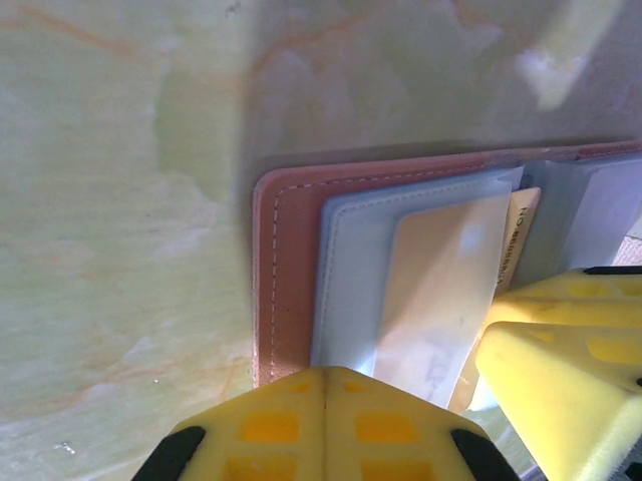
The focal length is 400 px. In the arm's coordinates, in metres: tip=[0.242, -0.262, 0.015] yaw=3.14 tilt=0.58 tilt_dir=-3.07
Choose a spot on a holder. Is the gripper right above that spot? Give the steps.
Holder: at (273, 291)
Spot straight below the gripper: (325, 363)
Error right in the picture ≈ -0.012 m
Error up in the picture ≈ 0.025 m
Picture right, in the arm's axes = (cos(yaw), sin(yaw)) = (cos(3.14), sin(3.14)) = (-1.000, 0.002)
Picture up, in the arm's axes = (-sin(yaw), cos(yaw)) = (-0.002, -1.000)
Move = error right × picture right + error up × picture up = -0.012 × (-1.000, 0.002) + 0.025 × (-0.002, -1.000) = (0.012, -0.025) m
New position = tip + move = (0.242, -0.262) + (0.012, -0.025) = (0.254, -0.287) m
Length of the move = √(0.012² + (-0.025)²) = 0.028 m
Lined up (within 0.02 m)? 0.028 ≥ 0.02, so no
